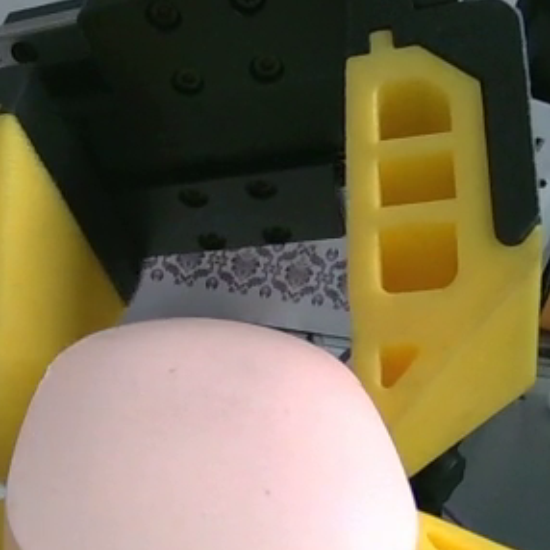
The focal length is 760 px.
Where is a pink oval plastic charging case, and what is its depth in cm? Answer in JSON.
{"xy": [208, 549], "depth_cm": 6.1}
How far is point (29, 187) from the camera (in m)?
0.139
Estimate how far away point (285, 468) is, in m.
0.069
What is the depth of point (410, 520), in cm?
7.0
